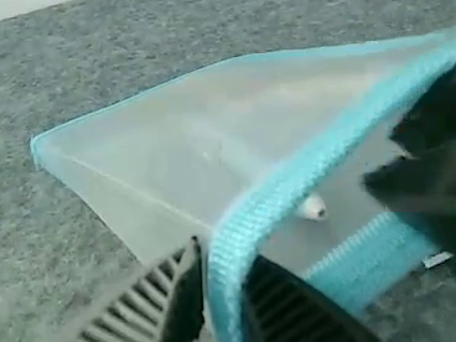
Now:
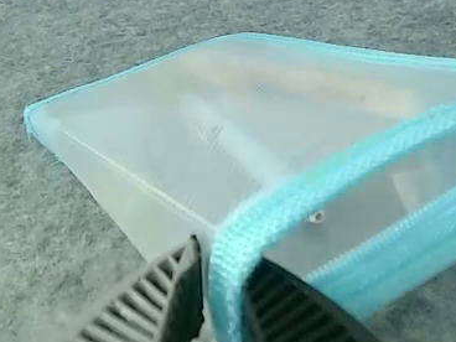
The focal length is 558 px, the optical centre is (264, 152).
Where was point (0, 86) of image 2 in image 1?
[12, 106]
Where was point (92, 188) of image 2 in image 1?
[98, 211]
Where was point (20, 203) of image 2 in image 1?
[30, 223]
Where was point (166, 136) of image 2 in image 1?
[175, 159]
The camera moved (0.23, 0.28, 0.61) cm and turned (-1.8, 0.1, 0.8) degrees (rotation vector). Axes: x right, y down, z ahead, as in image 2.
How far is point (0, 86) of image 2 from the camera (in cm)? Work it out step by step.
In image 1: (12, 106)
Lens distortion: small
Without the rotation = (12, 106) rotated by (1.8, -0.1, -0.8) degrees = (9, 92)
Disparity in x = 9 − 0 = 9 px, too small to triangulate
Depth by eye ≈ 32.5 cm
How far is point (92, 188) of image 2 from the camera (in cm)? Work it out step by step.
In image 1: (98, 211)
Lens distortion: small
Without the rotation = (98, 211) rotated by (1.8, -0.1, -0.8) degrees = (98, 196)
Disparity in y = 196 − 188 = 8 px, too small to triangulate
Depth by eye ≈ 25.9 cm
